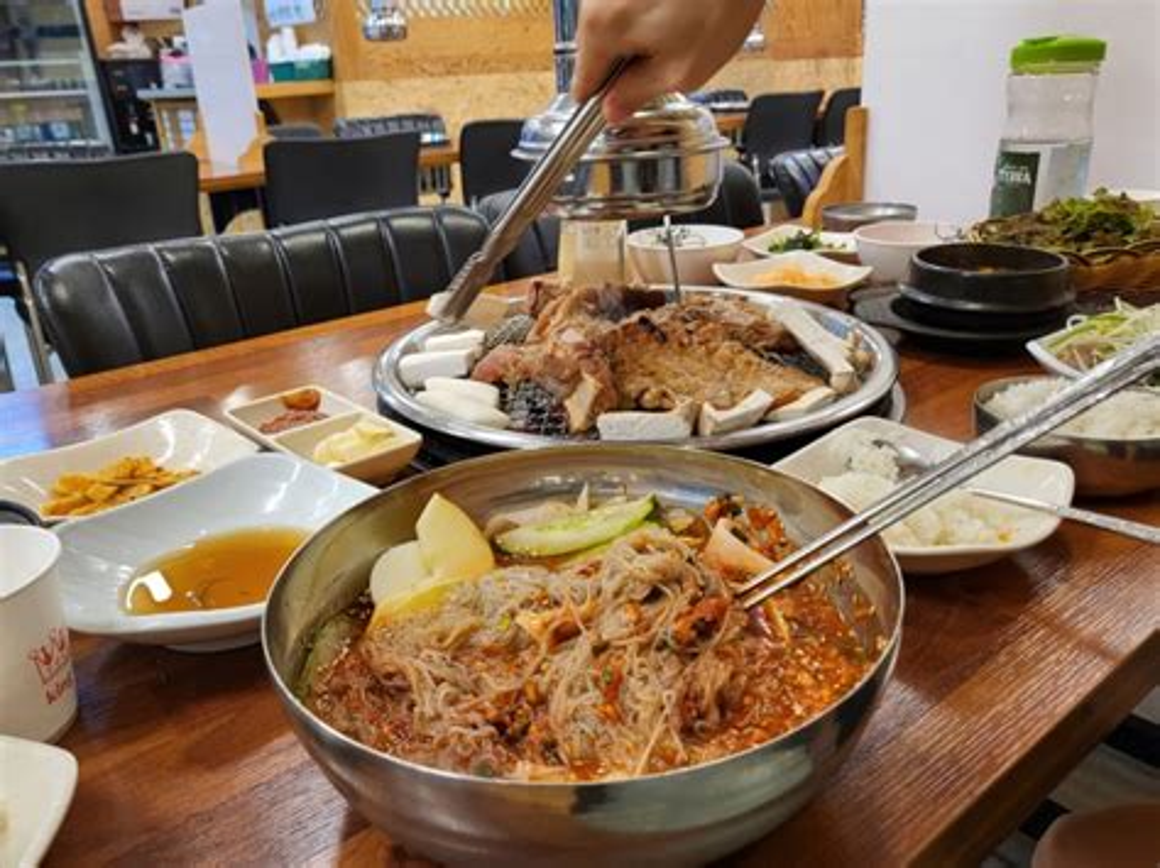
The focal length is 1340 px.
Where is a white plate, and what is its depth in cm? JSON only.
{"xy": [182, 526], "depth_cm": 66.8}
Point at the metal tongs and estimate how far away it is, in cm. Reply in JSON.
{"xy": [524, 204], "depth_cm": 76.0}
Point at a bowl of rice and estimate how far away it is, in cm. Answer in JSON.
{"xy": [948, 514], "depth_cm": 65.0}
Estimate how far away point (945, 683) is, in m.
0.579
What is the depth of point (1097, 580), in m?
0.641
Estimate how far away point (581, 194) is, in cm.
82.3
